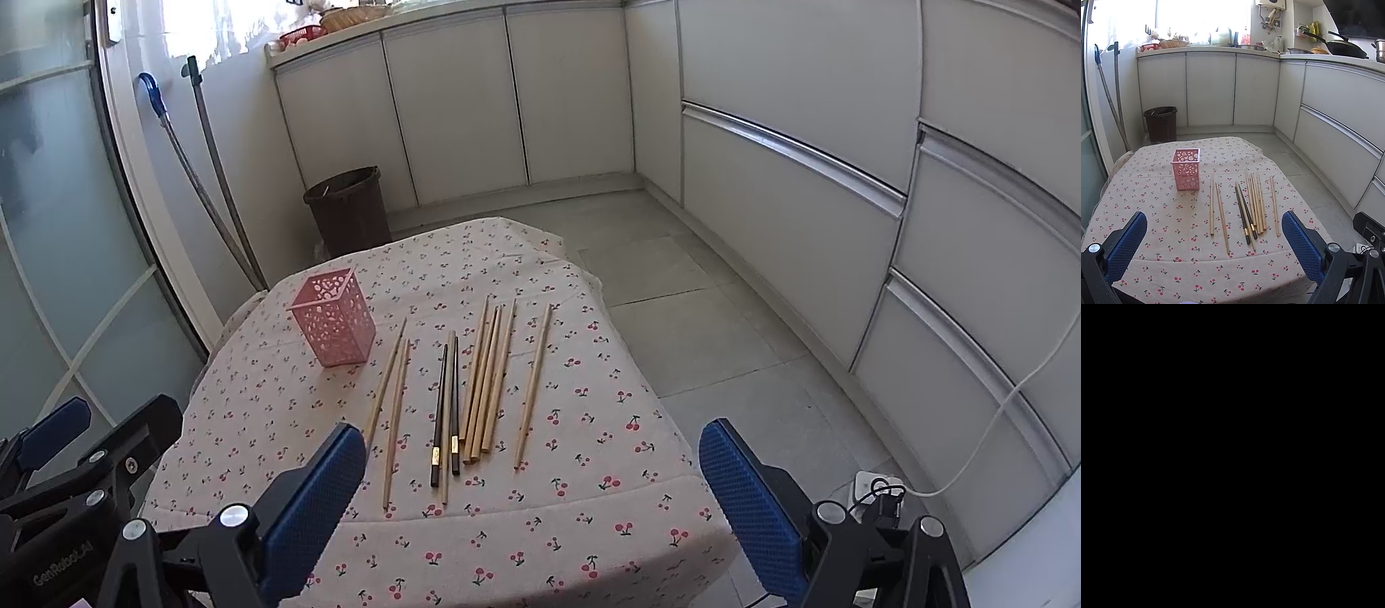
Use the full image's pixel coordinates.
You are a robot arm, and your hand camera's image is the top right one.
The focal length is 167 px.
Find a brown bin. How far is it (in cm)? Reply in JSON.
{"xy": [1161, 123], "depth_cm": 110.6}
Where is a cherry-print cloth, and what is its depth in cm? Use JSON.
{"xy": [1167, 233], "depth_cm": 35.5}
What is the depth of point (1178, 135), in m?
1.46
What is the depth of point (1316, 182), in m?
0.94
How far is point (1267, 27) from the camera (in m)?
1.37
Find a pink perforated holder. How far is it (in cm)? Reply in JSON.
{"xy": [1186, 169], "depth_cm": 44.7}
